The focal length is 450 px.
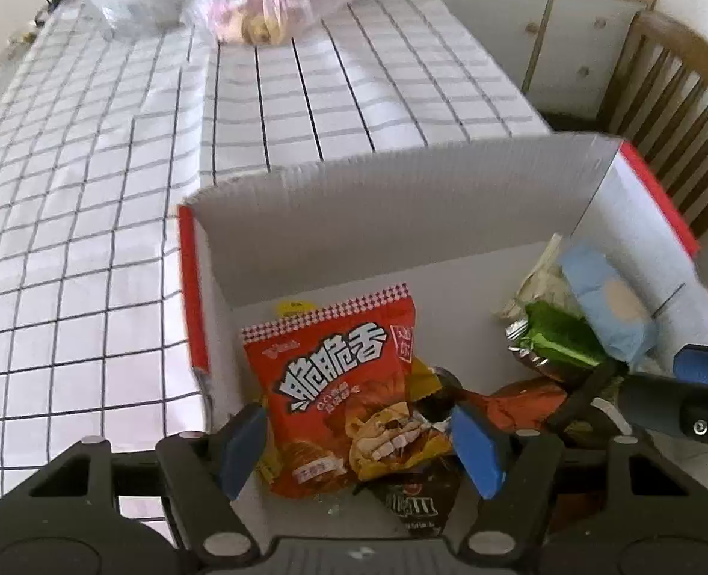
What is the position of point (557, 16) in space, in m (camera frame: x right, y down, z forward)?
(0.406, -0.552, 0.722)

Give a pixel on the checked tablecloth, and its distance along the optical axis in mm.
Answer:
(34,263), 322 mm

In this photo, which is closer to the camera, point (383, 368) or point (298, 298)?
point (383, 368)

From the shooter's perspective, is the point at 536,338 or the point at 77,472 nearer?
the point at 77,472

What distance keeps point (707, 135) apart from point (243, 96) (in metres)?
0.871

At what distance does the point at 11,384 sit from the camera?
0.871ft

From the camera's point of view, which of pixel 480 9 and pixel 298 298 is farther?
pixel 480 9

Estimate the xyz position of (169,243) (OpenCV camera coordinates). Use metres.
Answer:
(-0.143, -0.035, 0.329)

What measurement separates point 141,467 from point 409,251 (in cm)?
24.1

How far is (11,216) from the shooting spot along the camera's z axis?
0.352 meters

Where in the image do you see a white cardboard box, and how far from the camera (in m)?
[187, 288], 0.191 m

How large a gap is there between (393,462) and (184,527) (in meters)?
0.156

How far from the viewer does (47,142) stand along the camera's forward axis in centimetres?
41.0

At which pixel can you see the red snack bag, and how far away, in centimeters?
(335,378), 23.1 centimeters

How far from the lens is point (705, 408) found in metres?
0.101

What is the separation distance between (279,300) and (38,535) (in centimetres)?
25.5

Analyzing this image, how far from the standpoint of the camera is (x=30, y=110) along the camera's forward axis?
0.451 metres

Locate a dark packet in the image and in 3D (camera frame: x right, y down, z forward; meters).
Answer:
(418, 504), at (0.032, 0.108, 0.204)

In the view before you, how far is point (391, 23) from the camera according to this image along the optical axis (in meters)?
0.531

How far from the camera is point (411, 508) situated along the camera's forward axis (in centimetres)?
20.6

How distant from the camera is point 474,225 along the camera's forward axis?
0.296 meters
